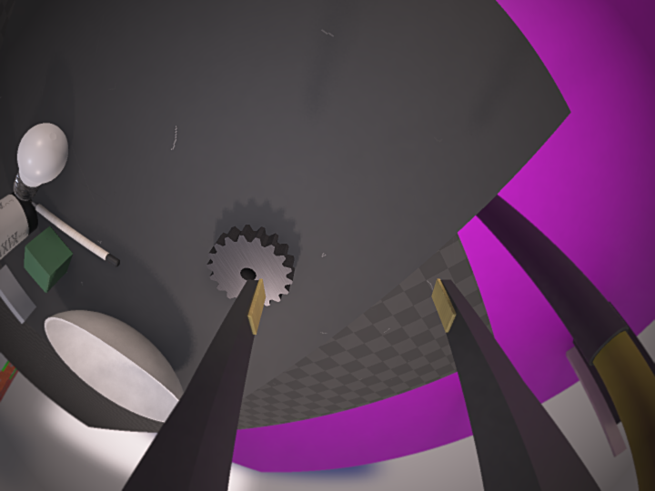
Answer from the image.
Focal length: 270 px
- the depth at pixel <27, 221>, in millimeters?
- 148 mm.
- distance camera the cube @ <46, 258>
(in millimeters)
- 153 mm.
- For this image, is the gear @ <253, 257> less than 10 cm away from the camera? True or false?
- False.
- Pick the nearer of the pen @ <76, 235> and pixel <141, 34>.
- Pixel <141, 34>.
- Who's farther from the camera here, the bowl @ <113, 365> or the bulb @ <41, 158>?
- The bowl.
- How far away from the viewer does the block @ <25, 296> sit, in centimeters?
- 22.6 cm.
